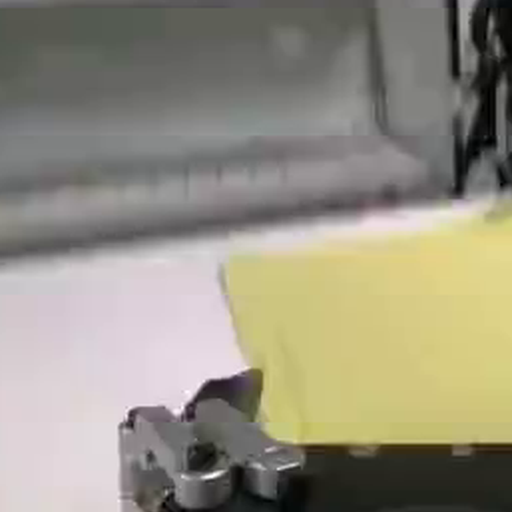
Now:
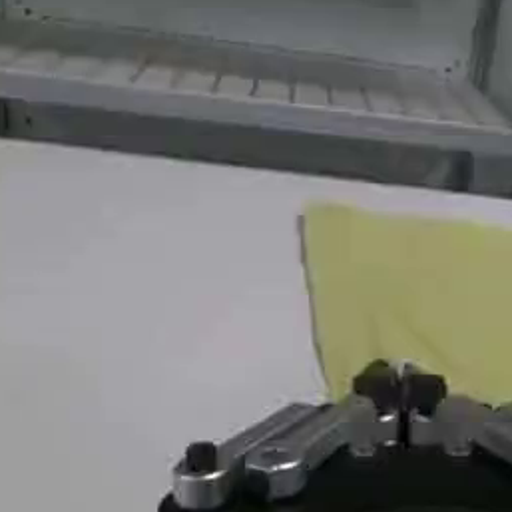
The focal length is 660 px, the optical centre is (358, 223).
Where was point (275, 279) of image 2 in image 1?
[204, 307]
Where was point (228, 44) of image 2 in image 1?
[157, 151]
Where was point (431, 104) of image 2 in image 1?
[341, 156]
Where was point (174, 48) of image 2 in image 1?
[110, 166]
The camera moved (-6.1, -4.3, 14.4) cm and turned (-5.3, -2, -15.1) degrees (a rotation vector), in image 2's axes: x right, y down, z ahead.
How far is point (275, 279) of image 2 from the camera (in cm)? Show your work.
Match in image 1: (204, 307)
Lens distortion: small
Without the rotation = (204, 307) rotated by (5.3, 2, 15.1) degrees = (220, 206)
Shift in y = 206 − 279 = -73 px
Pixels from centre = 206 − 223 = -17 px
Depth = (focal length × move down − pixels from centre × move ahead) ÷ shift = (660 × (-4.3) − (-17) × 14.4) ÷ (-73) = (-2838 − (-244.8)) ÷ (-73) = -2593.2 ÷ (-73) = 35.5 cm
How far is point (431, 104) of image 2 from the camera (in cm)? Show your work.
Match in image 1: (341, 156)
Lens distortion: small
Without the rotation = (341, 156) rotated by (5.3, 2, 15.1) degrees = (390, 95)
Shift in x = 390 − 431 = -41 px
Pixels from centre = 390 − 358 = 32 px
Depth = (focal length × move right − pixels from centre × move ahead) ÷ shift = (660 × (-6.1) − 32 × 14.4) ÷ (-41) = (-4026 − 460.8) ÷ (-41) = -4486.8 ÷ (-41) = 109.4 cm
